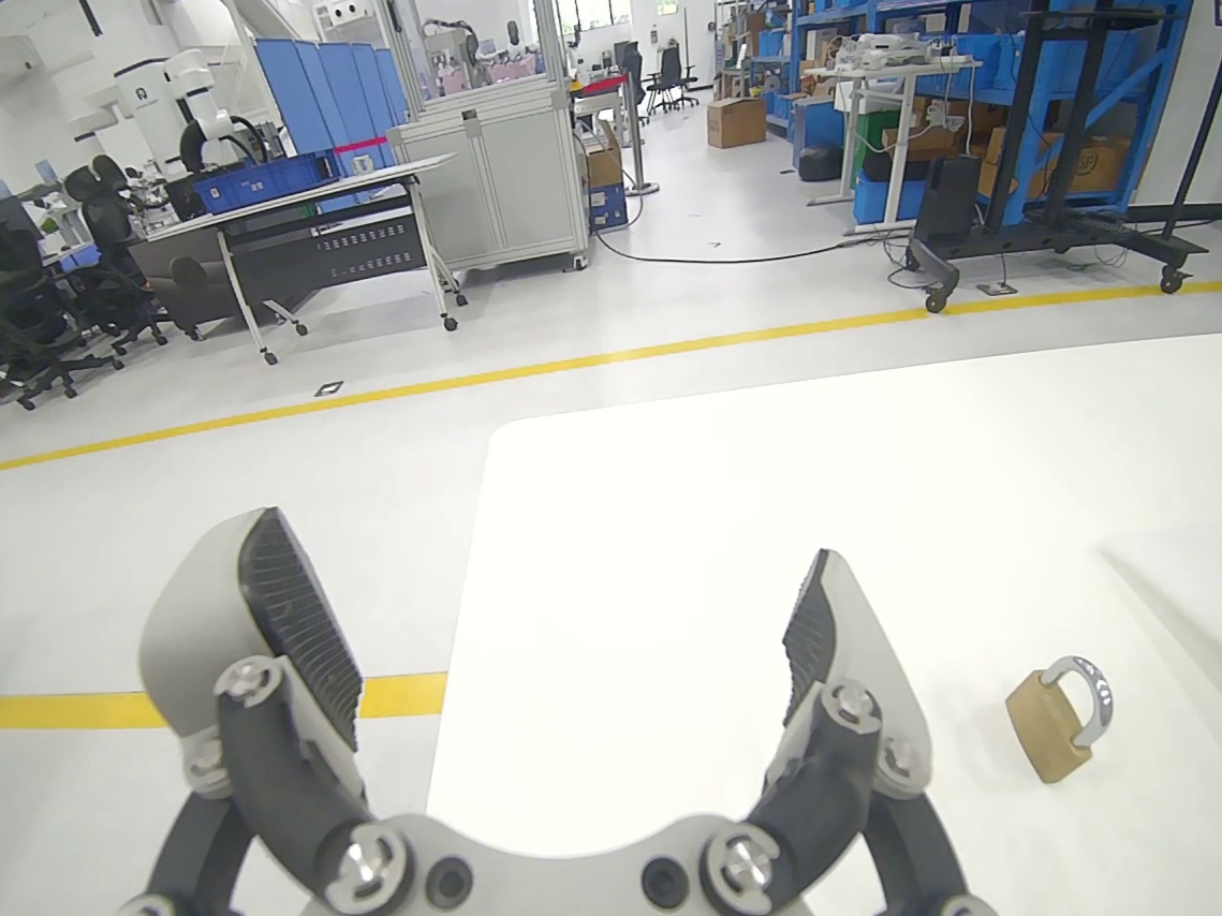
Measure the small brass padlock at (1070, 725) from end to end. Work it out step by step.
Physical size: about 4.2 cm
Opposite edges: (1041, 671), (1089, 759)
Size in pixels = sqrt((1089 - 1041)^2 + (759 - 671)^2) = 100 px
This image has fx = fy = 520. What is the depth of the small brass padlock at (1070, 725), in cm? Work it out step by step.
Distance from the camera = focal length * physical size / size in pixels = 520 * 4.2 / 100 = 21.8 cm
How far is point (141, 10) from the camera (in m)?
4.216
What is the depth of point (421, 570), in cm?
138.8
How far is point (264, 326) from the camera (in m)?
3.214
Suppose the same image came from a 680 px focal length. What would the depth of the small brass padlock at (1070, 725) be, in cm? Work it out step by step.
Distance from the camera = focal length * physical size / size in pixels = 680 * 4.2 / 100 = 28.6 cm
